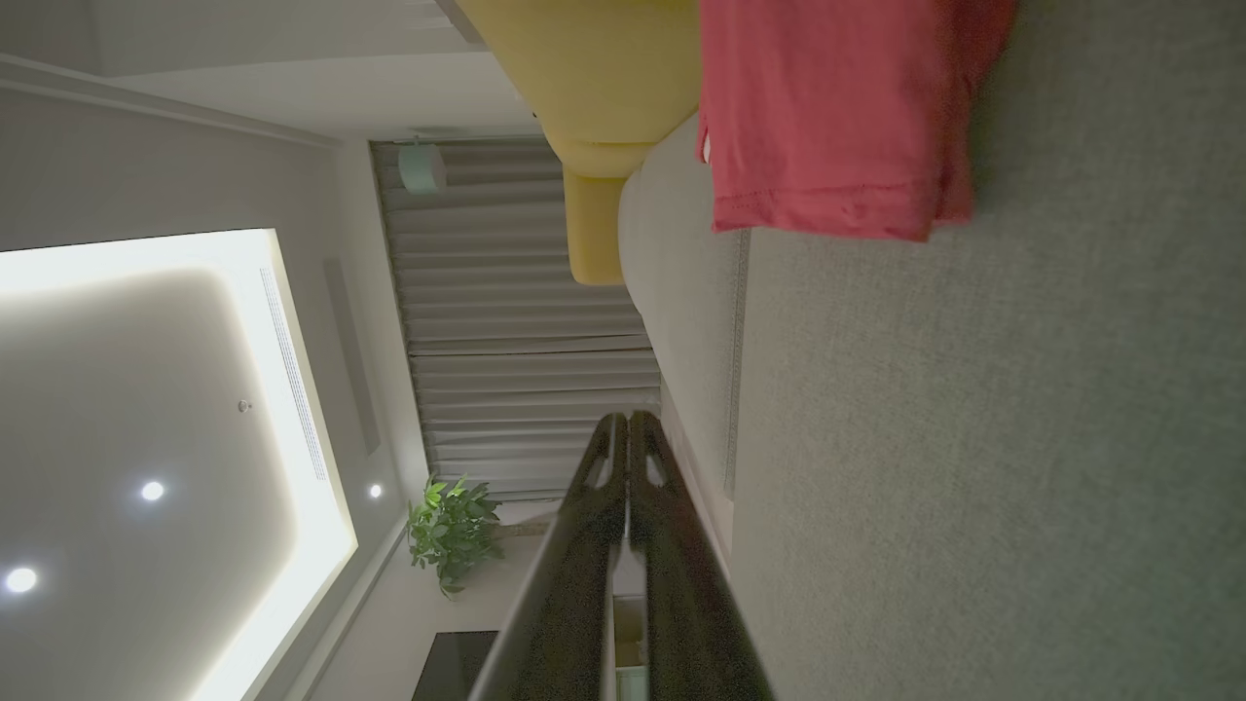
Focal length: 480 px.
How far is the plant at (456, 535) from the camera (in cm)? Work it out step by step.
Physical size ≈ 59.3 cm
Edge pixels: (408, 541), (493, 531)
Apparent size = √((493 − 408)² + (541 − 531)²) = 86 px
Depth = focal length × physical size ÷ apparent size = 480 × 59.3 ÷ 86 = 331.0 cm
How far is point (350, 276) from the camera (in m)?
3.53
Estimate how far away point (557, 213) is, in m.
3.52
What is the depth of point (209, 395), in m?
2.42
